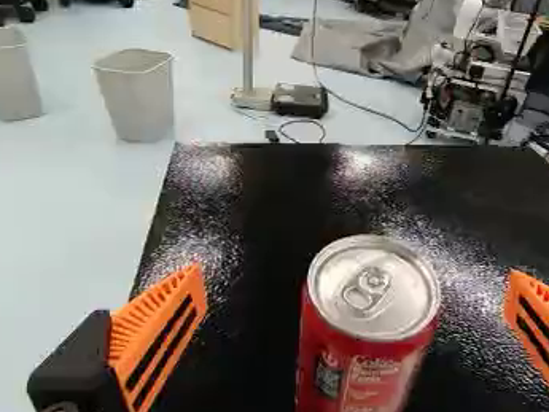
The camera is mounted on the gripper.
Compute the depth of the spot at (x=116, y=10) in camera coordinates. It's about 4.33 m away.
Tell me the distance from the camera to the spot at (x=541, y=239). About 0.32 m from the camera.
Please determine whether the spot at (x=15, y=123) is closer to the camera than the spot at (x=137, y=31). Return a boolean. True
depth from camera for the spot at (x=387, y=264) Estimated at 0.16 m.
Estimate how far from the lens the spot at (x=59, y=23) is. Depth: 3.76 m.
What's the z-distance of the spot at (x=304, y=53) from the camera? It's roughly 3.51 m from the lens.
Calculate the distance from the spot at (x=137, y=31) to the spot at (x=59, y=23). Close to 0.64 m.
I need the actual distance from the spot at (x=116, y=10) to the spot at (x=304, y=53), not the on-screen one. They're about 2.14 m apart.
